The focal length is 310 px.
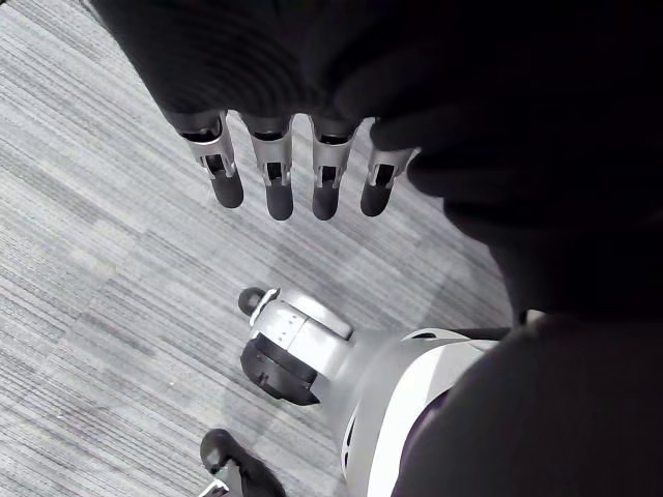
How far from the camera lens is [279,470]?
59.2cm

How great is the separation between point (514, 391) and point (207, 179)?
645mm

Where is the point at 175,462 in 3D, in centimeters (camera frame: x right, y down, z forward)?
(-29.1, 35.8, 55.4)

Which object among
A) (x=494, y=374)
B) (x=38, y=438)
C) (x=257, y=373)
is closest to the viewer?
(x=494, y=374)

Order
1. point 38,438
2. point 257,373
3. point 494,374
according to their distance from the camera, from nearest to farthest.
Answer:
1. point 494,374
2. point 257,373
3. point 38,438

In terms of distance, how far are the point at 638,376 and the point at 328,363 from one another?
200mm

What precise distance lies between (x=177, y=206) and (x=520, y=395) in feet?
2.106

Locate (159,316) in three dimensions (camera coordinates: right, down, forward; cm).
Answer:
(-33.2, 10.5, 57.5)

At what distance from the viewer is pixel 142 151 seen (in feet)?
1.929

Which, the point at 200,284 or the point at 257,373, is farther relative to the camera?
the point at 200,284

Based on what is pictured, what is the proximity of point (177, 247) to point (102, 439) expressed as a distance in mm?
350

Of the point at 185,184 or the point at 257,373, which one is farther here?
the point at 185,184

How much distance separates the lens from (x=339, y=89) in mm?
64

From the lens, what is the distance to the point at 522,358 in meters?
0.084

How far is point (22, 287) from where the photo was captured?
528mm

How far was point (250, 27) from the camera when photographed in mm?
56

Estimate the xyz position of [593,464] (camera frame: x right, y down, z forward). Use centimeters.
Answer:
(4.1, 3.3, 5.1)

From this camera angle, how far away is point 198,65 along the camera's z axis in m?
0.066

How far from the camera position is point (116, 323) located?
1.828ft

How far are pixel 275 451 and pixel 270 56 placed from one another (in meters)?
0.678

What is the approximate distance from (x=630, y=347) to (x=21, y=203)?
780 mm

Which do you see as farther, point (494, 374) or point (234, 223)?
point (234, 223)

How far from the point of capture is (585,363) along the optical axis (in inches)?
2.79
